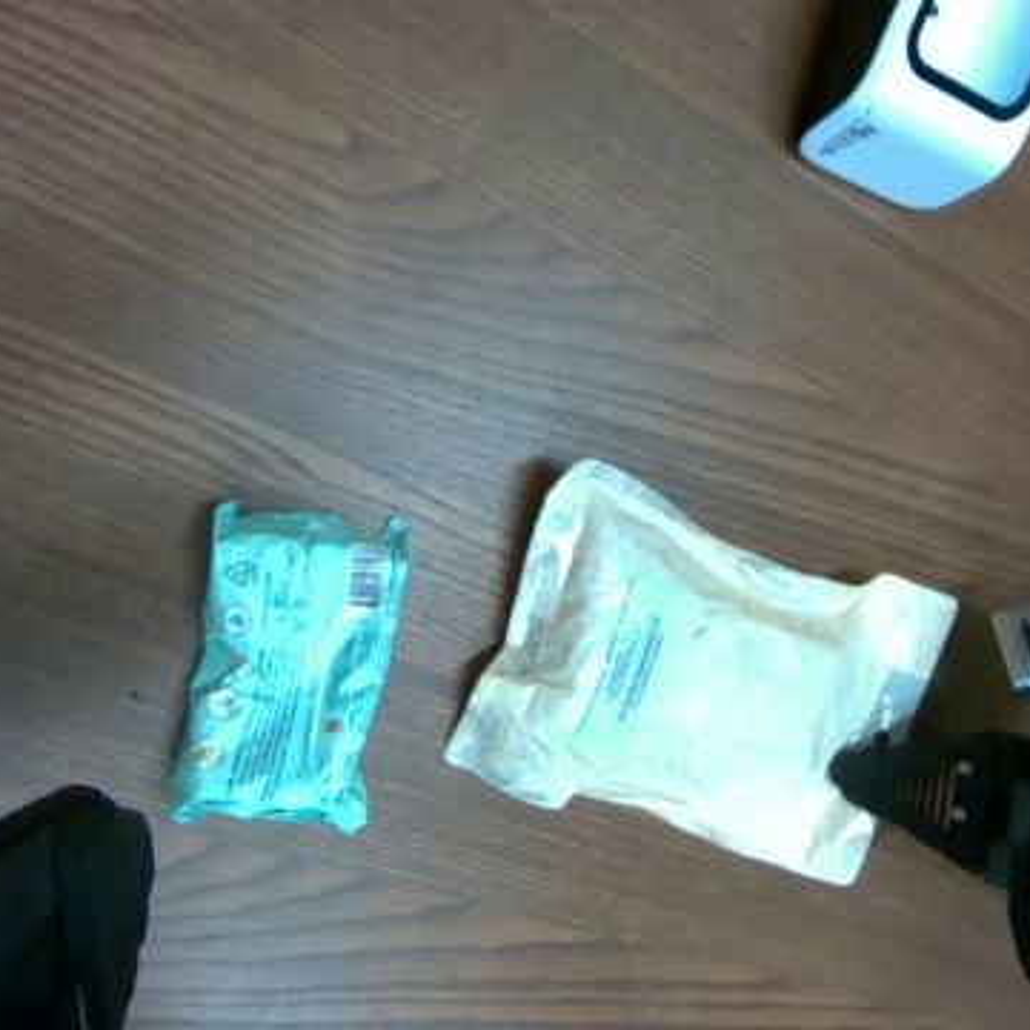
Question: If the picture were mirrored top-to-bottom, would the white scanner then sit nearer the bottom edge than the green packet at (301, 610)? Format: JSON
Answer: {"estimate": "yes"}

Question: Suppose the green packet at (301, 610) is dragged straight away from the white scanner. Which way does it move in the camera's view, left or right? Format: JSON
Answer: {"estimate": "left"}

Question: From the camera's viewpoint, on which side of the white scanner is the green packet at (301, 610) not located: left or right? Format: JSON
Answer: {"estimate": "right"}

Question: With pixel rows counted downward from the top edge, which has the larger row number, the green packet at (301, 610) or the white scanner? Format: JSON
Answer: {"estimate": "the green packet"}

